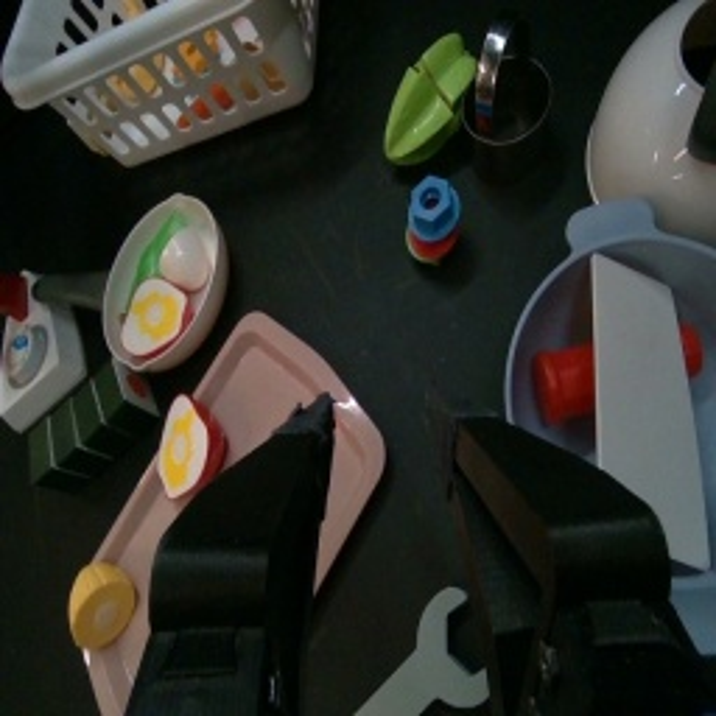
Prompt: Does the camera see the blue bowl at (549, 309) from a shorter distance than point (213, 448)? Return a boolean.
Response: True

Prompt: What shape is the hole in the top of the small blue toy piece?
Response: The hole looks hexagonal.

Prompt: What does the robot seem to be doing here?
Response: Handling toys on a dark surface

Prompt: Would you say point (323, 54) lies more than 200 mm from where the camera is? Return a boolean.
Response: True

Prompt: Depth check: is point (454, 644) in front of the plate at (163, 267) from the camera's point of view? Return a boolean.
Response: True

Prompt: Which is the far one, the spot at (434, 93) or the kettle at (672, 71)?
Response: The spot at (434, 93).

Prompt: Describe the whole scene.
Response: A black two-jawed gripper reaches over a dark surface scattered with toy food, dishes and toy tools. There is a pink tray, a small white bowl with toy food in it, a white basket and a blue basin holding a red object and a long white block. A shiny metal cup, a rounded cream-coloured container and a grey toy wrench are also in view.

